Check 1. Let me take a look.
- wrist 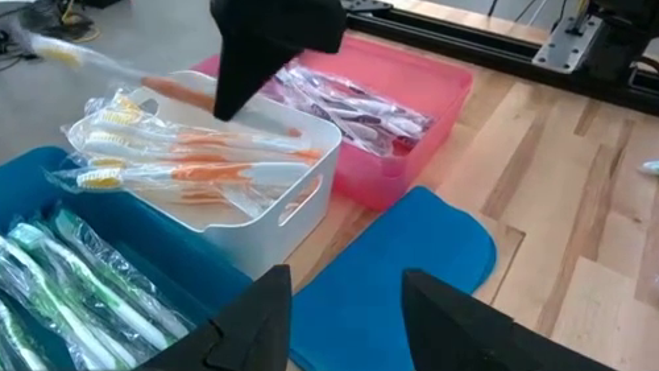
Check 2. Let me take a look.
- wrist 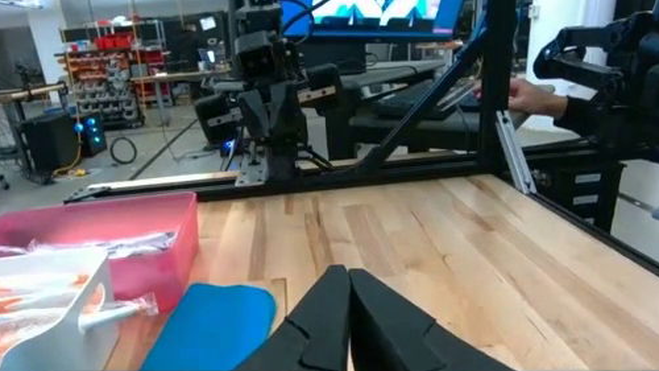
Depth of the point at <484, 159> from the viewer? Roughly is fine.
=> About 75 centimeters
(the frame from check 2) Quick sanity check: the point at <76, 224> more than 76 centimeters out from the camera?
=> Nope
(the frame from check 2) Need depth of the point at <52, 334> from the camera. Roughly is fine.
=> About 26 centimeters
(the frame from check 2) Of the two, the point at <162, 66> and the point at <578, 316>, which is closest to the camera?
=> The point at <578, 316>
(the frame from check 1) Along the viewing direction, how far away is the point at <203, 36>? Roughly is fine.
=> About 266 centimeters
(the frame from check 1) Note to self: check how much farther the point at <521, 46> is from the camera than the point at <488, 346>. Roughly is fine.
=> About 56 centimeters
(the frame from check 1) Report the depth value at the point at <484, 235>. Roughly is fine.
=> About 37 centimeters
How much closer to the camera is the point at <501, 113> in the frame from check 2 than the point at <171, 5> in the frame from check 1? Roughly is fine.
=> 229 centimeters
